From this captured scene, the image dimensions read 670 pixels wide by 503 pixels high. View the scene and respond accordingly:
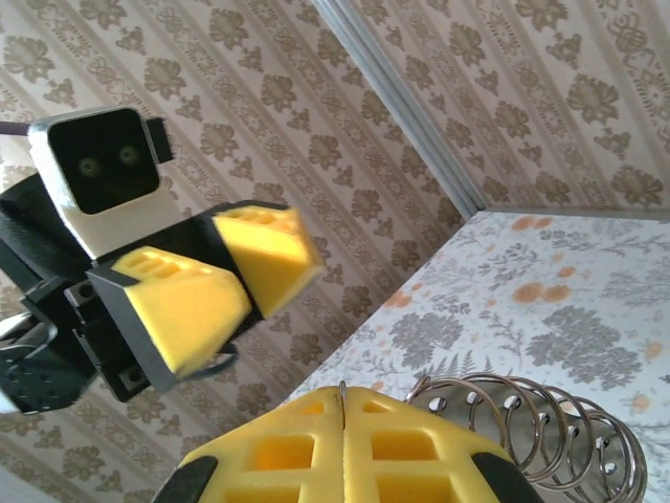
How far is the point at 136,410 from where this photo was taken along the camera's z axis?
2.444ft

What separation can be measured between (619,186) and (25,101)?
0.898 metres

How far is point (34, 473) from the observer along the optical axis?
27.84 inches

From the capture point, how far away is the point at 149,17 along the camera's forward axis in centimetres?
67.4

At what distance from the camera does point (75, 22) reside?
64.4 centimetres

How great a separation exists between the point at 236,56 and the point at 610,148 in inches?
23.99

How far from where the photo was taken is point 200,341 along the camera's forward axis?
0.139 m

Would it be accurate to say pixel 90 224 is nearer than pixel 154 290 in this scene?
No

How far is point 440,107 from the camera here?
2.471ft

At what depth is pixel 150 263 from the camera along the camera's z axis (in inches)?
6.26

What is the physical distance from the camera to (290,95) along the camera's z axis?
0.758 m

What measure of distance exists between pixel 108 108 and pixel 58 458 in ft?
2.579

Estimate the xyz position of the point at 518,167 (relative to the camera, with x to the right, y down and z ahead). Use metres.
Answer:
(0.311, -0.145, 0.701)

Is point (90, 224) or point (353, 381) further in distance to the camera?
point (353, 381)

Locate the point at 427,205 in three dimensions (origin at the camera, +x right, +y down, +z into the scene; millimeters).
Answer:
(190, -96, 870)

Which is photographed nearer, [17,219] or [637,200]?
[17,219]

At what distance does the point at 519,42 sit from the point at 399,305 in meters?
0.450

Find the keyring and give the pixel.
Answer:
[544,419]
